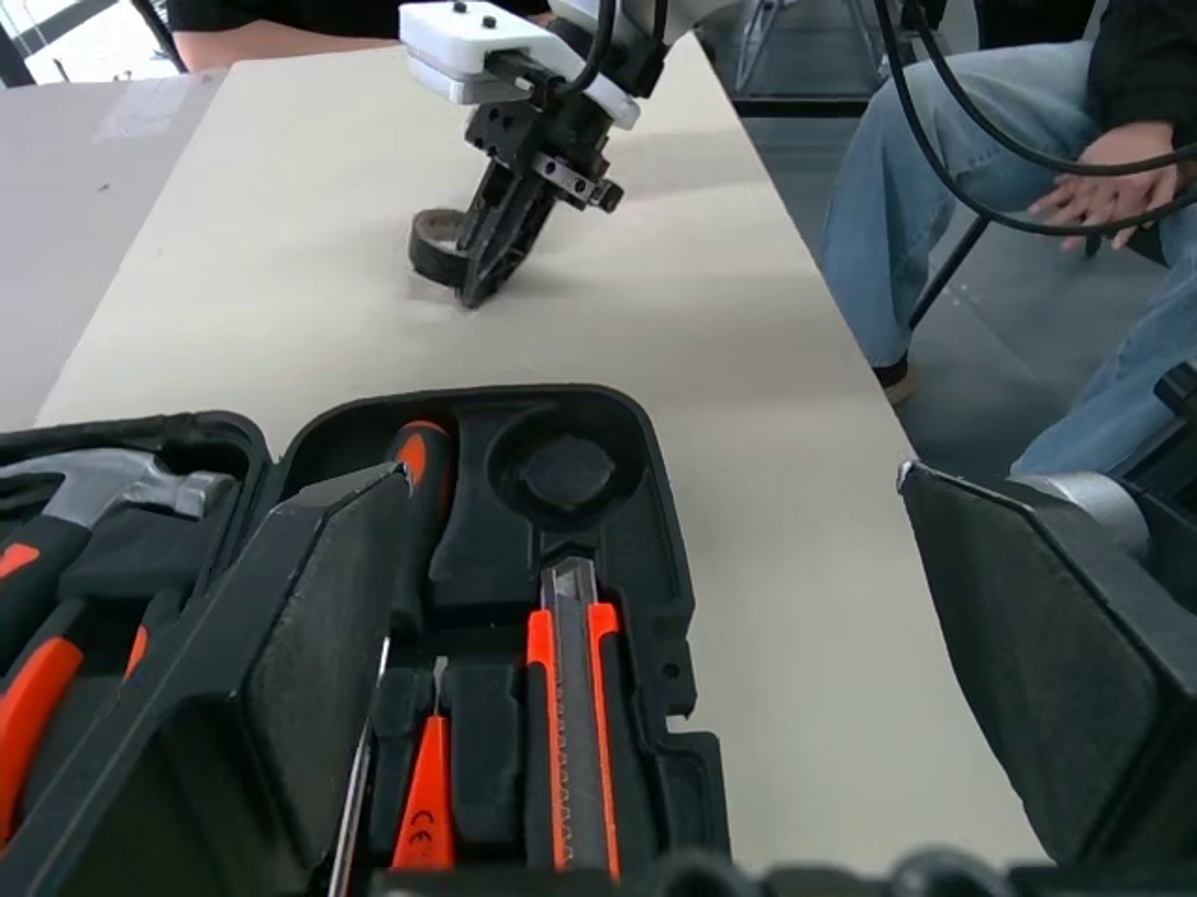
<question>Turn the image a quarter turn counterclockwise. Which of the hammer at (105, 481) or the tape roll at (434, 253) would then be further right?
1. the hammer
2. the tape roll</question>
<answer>1</answer>
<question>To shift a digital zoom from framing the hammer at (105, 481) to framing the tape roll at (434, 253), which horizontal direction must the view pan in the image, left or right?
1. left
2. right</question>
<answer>2</answer>
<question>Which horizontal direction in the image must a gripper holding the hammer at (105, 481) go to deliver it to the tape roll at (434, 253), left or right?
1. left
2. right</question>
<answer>2</answer>
